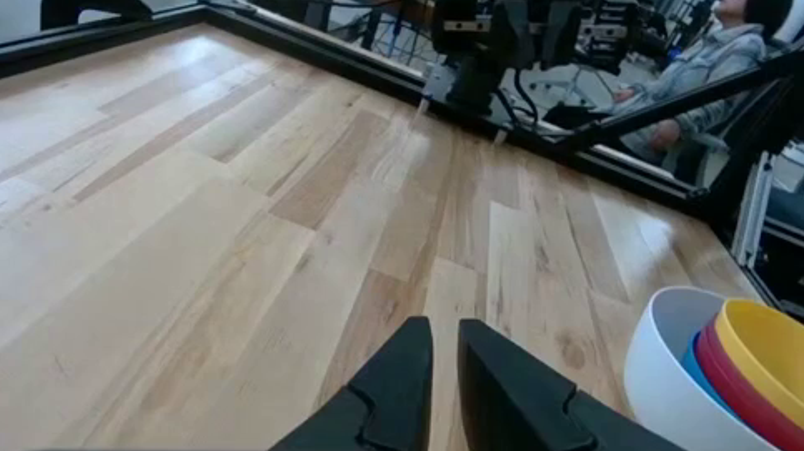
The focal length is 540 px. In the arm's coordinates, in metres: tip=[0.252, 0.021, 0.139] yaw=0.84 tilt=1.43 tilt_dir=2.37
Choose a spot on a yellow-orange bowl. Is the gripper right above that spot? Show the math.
Yellow-orange bowl: at (803, 375)
Spot straight below the gripper: below the picture
Error right in the picture ≈ 0.293 m
Error up in the picture ≈ 0.185 m
Picture right, in the arm's axes = (cos(yaw), sin(yaw)) = (cos(0.84), sin(0.84)) = (0.667, 0.745)
Picture up, in the arm's axes = (-sin(yaw), cos(yaw)) = (-0.745, 0.667)
Move = error right × picture right + error up × picture up = 0.293 × (0.667, 0.745) + 0.185 × (-0.745, 0.667) = (0.058, 0.342) m
Target = tip + move = (0.252, 0.021) + (0.058, 0.342) = (0.310, 0.363) m
Length of the move = √(0.058² + 0.342²) = 0.347 m
Lined up (within 0.02 m)? 0.347 ≥ 0.02, so no
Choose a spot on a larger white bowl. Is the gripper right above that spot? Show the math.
Larger white bowl: at (678, 411)
Spot straight below the gripper: below the picture
Error right in the picture ≈ 0.178 m
Error up in the picture ≈ 0.127 m
Picture right, in the arm's axes = (cos(yaw), sin(yaw)) = (cos(0.84), sin(0.84)) = (0.667, 0.745)
Picture up, in the arm's axes = (-sin(yaw), cos(yaw)) = (-0.745, 0.667)
Move = error right × picture right + error up × picture up = 0.178 × (0.667, 0.745) + 0.127 × (-0.745, 0.667) = (0.024, 0.217) m
Target = tip + move = (0.252, 0.021) + (0.024, 0.217) = (0.276, 0.238) m
Length of the move = √(0.024² + 0.217²) = 0.218 m
Lined up (within 0.02 m)? 0.218 ≥ 0.02, so no
